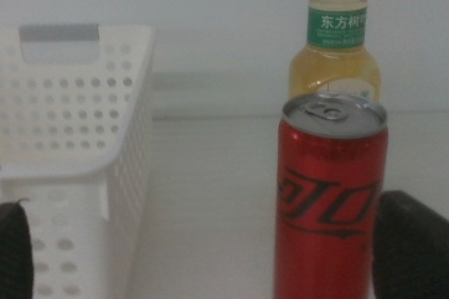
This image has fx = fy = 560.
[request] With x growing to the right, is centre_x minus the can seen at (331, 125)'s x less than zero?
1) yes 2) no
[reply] 1) yes
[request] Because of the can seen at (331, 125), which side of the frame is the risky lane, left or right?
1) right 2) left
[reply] 1) right
